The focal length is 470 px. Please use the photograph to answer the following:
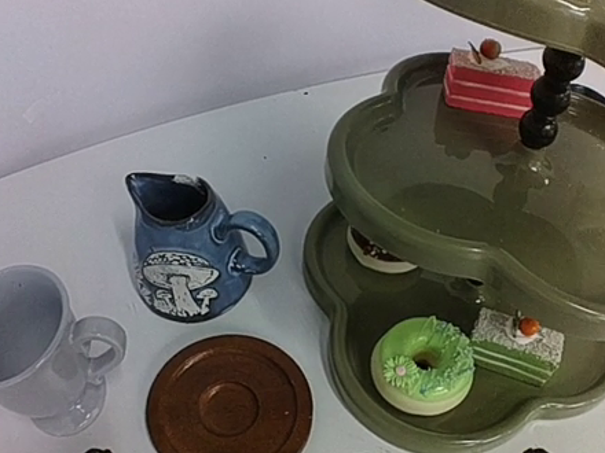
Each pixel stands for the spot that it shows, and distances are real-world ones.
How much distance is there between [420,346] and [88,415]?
9.04 inches

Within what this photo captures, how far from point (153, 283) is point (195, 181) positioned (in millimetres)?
79

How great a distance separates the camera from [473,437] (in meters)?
0.261

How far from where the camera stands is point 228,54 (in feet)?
1.762

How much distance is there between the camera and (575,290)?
0.191m

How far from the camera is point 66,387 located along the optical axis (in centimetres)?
24.4

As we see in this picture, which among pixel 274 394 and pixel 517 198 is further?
pixel 274 394

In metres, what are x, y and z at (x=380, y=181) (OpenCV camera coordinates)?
(0.040, -0.023, 0.240)

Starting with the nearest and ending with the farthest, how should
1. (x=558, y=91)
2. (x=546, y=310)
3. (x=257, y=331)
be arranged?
(x=546, y=310)
(x=558, y=91)
(x=257, y=331)

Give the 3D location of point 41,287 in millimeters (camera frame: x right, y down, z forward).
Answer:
(-161, 37, 257)

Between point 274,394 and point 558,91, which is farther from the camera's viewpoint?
point 274,394

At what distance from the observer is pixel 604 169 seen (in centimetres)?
26.4

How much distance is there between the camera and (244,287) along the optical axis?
35.5 centimetres

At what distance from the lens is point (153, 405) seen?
0.927ft

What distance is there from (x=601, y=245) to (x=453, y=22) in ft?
1.759

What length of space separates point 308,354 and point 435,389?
0.095 metres

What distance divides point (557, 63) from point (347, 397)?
0.236 m

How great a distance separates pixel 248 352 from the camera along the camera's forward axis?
0.313 metres

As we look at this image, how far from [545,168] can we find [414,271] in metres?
0.143

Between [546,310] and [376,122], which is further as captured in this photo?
[376,122]

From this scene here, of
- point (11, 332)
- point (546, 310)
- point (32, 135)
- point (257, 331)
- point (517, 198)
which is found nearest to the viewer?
point (546, 310)

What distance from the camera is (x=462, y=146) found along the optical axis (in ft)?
0.879

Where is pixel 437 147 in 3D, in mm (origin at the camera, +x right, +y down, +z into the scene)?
(80, -47, 265)
